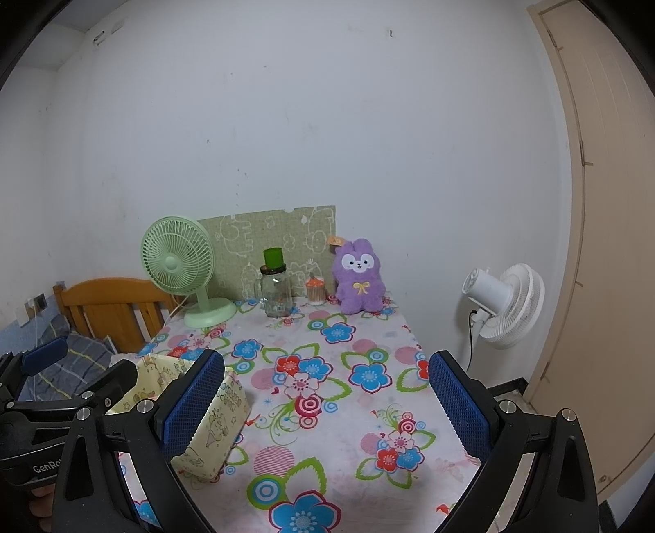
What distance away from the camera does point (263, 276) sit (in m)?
0.67

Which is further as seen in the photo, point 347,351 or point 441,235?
point 441,235

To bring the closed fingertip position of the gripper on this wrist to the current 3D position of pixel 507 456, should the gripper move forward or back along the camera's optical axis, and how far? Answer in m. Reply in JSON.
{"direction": "back", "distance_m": 0.087}

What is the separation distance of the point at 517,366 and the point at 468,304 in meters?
0.62

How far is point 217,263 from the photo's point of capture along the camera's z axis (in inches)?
31.23

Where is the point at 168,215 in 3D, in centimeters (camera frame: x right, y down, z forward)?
(-54.2, -22.7, 72.7)

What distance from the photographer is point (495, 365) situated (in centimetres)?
99.3

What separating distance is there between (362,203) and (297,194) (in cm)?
19.9

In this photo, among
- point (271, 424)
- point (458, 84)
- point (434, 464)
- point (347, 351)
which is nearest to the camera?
point (434, 464)

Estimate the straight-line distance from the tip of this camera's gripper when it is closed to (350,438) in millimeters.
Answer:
276

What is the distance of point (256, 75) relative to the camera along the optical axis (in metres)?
0.58

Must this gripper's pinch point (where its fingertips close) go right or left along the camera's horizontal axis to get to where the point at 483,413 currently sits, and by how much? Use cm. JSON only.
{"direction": "right", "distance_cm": 5.1}

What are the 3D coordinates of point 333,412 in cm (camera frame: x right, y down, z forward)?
(1.2, 21.4, 37.1)

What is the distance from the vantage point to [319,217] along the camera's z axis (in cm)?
75.0

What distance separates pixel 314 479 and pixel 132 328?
1016mm

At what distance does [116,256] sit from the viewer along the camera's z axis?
2.501ft

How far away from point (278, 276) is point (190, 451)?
50.2cm

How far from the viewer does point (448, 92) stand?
0.59 meters

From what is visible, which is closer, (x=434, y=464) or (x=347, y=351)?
(x=434, y=464)

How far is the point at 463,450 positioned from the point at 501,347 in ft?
1.68

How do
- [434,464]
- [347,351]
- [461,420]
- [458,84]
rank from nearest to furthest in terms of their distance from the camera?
[461,420]
[434,464]
[347,351]
[458,84]

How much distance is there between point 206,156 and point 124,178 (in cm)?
37.7

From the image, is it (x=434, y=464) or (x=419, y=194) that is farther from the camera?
(x=419, y=194)

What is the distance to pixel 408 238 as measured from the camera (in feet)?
2.53

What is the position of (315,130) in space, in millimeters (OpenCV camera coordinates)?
(-28, -446, 654)

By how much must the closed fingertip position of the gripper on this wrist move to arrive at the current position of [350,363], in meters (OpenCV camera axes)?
(0.049, 0.130, 0.363)

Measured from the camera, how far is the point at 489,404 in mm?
66
